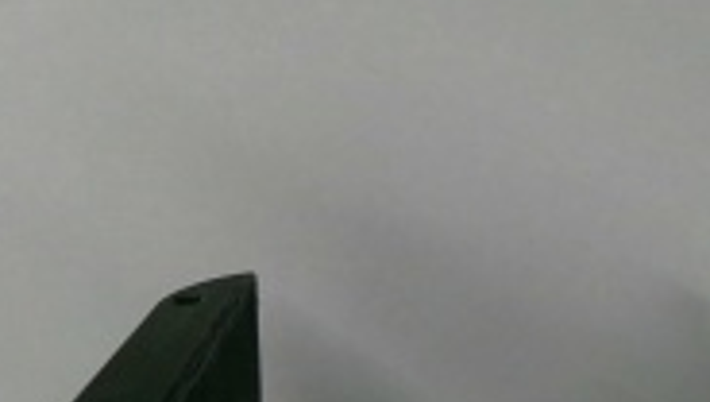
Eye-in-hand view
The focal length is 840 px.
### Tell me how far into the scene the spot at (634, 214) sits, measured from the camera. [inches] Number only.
5.0

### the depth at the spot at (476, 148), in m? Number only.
0.136

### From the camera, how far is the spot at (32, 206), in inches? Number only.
5.5

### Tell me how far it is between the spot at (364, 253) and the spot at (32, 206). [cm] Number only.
5.5

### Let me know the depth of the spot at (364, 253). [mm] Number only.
128

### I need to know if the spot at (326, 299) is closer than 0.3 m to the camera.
yes

